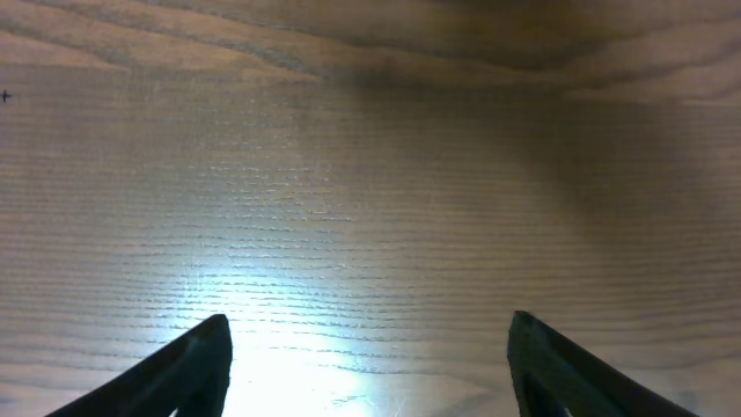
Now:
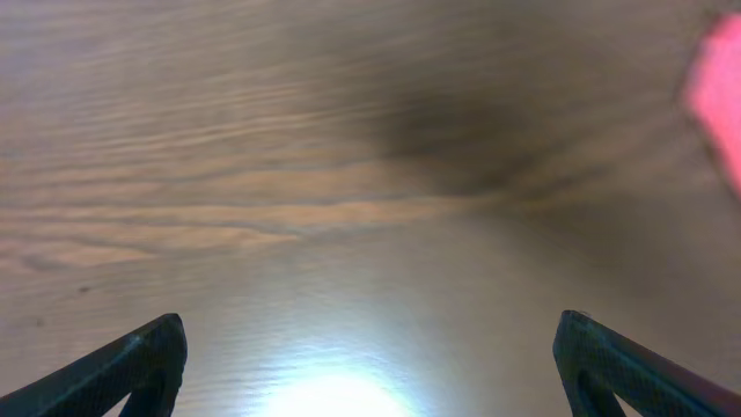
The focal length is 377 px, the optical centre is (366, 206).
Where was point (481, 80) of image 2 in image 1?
out of view
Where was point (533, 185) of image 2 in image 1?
[593, 73]
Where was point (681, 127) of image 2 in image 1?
out of view
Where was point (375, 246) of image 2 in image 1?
[408, 107]
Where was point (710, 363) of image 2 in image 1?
[700, 278]
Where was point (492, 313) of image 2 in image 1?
[519, 203]
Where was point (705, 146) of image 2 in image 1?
out of view
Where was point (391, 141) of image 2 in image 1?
out of view
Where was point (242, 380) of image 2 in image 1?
[226, 238]
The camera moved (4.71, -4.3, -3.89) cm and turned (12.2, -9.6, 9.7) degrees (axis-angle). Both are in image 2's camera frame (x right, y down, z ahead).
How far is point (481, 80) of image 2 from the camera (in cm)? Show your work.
Match in image 1: out of view, so can't triangulate
Depth ≈ 25.8 cm
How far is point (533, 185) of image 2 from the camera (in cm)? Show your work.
Match in image 1: (593, 73)
Lens distortion: small
Without the rotation = (593, 73) rotated by (-12.2, 9.6, -9.7) degrees = (649, 105)
Shift in x = 649 - 533 = 116 px
Pixels from centre = 649 - 366 = 283 px
Depth = (focal length · move right - pixels from centre · move ahead) / shift = (377 · 4.71 - 283 · (-3.89)) / 116 = (1775.67 - (-1100.87)) / 116 = 2876.54 / 116 = 24.8 cm
